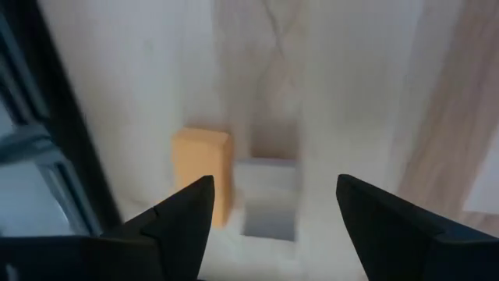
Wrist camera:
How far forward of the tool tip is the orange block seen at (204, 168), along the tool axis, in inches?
The orange block seen at (204, 168) lies ahead of the gripper tips, along the gripper axis, by 1.3 inches.

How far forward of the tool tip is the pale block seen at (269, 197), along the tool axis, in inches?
The pale block seen at (269, 197) lies ahead of the gripper tips, along the gripper axis, by 1.8 inches.

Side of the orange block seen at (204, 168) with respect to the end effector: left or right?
The side of the gripper that the orange block seen at (204, 168) is on is the left.

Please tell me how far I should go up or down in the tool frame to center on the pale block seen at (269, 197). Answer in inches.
The gripper's vertical error to the pale block seen at (269, 197), expressed in its own frame, is 1.4 inches down.

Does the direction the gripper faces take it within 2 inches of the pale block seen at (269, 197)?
yes

